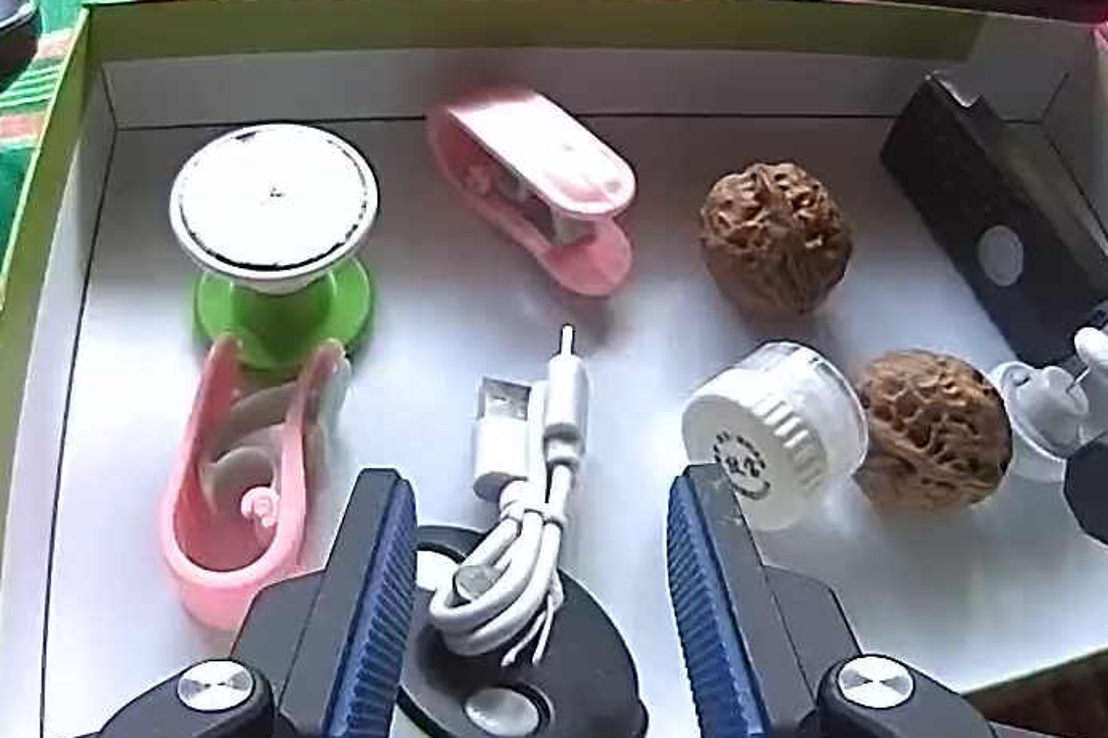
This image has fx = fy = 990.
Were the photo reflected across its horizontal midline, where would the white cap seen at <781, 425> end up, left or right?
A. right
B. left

A

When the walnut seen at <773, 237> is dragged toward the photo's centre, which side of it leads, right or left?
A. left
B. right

A

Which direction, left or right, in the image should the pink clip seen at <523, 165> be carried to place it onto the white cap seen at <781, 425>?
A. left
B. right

B

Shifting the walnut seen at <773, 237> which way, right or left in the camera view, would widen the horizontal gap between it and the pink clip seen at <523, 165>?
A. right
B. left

A

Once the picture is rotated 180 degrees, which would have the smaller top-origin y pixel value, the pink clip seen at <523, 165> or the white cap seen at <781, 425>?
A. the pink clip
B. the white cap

B

